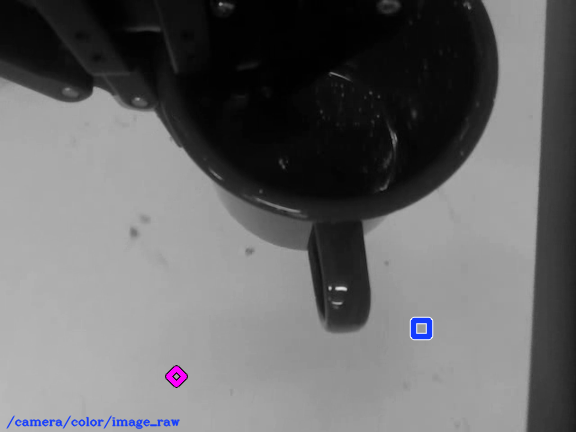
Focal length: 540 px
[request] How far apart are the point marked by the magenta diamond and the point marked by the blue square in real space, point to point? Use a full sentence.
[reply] Going straight from the point marked by the magenta diamond to the point marked by the blue square covers 19.1 cm.
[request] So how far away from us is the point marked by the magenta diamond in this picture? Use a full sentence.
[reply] The point marked by the magenta diamond is at a depth of 38.7 cm.
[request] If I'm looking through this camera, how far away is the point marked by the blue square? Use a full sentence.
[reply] The point marked by the blue square sits 43.1 cm from the camera.
